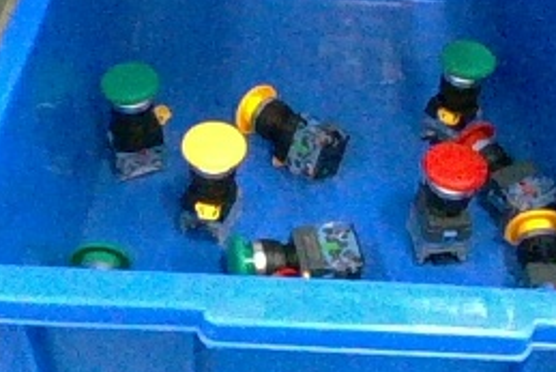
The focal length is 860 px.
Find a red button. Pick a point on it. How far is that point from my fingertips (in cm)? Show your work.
Where the fingertips would meet: at (330, 318), depth ≈ 10.2 cm
Red button: at (456, 168), depth ≈ 52.7 cm
Forward = object depth - fingertip depth = 52.7 - 10.2 = 42.5 cm
Right of the fingertips ≈ 11.4 cm
Down from the fingertips ≈ -0.2 cm
Total distance = √(forward² + right² + down²) = √(42.5² + 11.4² + (-0.2)²) = 44.0 cm
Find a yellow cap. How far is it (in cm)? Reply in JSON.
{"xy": [211, 145], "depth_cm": 54.6}
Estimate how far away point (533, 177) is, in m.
0.560
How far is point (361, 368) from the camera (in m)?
0.357
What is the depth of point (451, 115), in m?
0.622
